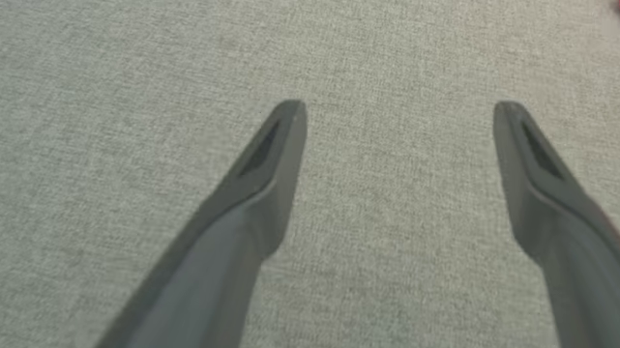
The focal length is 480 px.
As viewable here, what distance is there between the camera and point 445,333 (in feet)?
0.506

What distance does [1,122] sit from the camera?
180 millimetres

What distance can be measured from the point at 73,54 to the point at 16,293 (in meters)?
0.092

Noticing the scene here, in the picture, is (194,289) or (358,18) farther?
(358,18)

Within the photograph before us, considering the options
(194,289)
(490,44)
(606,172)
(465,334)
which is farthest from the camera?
(490,44)

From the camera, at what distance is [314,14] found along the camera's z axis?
0.218 metres

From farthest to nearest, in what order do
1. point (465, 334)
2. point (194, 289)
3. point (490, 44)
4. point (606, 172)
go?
1. point (490, 44)
2. point (606, 172)
3. point (465, 334)
4. point (194, 289)

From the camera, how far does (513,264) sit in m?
0.163

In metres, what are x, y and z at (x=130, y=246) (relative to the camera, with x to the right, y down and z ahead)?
(-0.055, 0.022, 0.162)

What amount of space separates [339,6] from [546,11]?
0.115 meters

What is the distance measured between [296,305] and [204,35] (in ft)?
0.391

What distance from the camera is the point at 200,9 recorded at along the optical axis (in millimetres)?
215

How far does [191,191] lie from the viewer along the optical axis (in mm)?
170

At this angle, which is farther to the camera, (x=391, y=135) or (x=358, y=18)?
(x=358, y=18)

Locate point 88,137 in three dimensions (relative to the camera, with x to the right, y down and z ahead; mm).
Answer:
(-77, -14, 178)

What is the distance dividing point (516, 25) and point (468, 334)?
154mm

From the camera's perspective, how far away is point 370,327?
15.5cm

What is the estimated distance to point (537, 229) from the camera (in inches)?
3.08

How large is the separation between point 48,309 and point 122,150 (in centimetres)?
5.3

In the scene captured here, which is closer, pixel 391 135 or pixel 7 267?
pixel 7 267

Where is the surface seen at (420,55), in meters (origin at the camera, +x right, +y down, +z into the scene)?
(0.050, -0.054, 0.207)

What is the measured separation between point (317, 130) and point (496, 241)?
0.254 ft

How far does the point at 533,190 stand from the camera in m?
0.076
